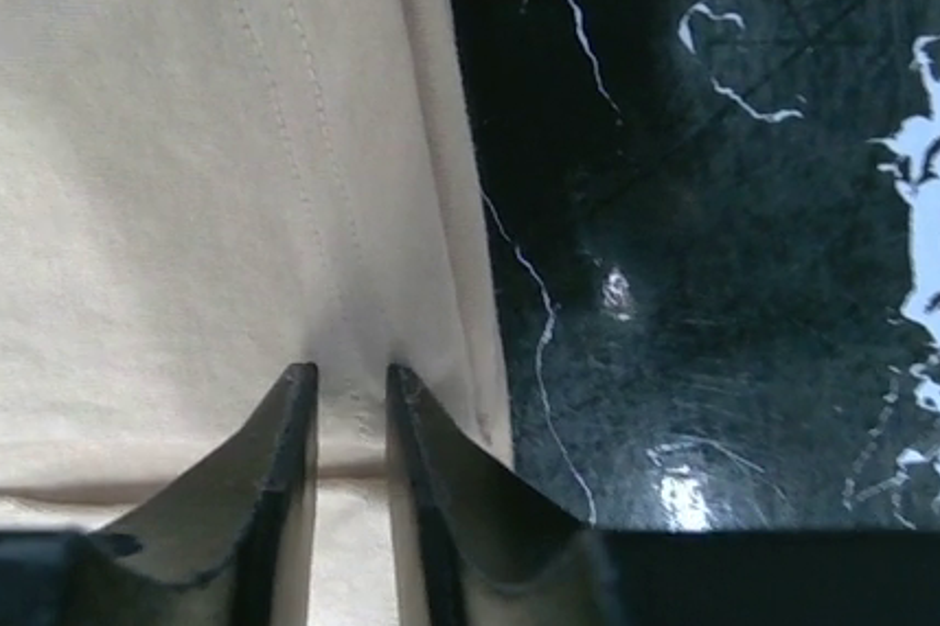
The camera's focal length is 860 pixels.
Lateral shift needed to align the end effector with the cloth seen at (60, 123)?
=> 4.7 centimeters left.
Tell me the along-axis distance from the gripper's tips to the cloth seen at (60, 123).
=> The cloth seen at (60, 123) is 2.8 centimeters ahead.
